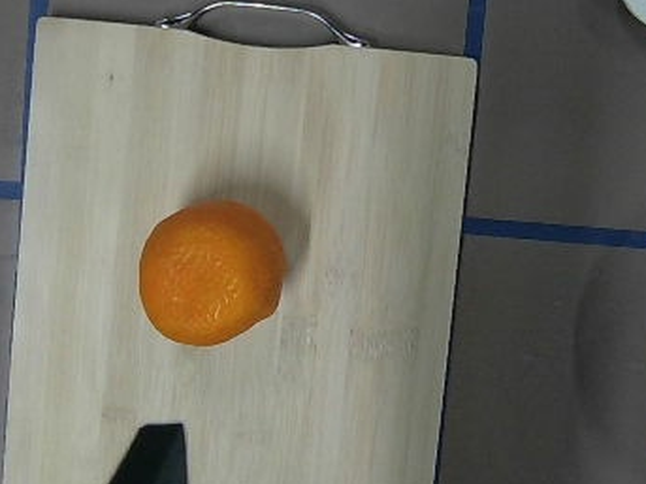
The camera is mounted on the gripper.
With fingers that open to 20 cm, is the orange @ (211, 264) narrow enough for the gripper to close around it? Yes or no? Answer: yes
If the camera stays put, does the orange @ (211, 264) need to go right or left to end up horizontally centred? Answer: right
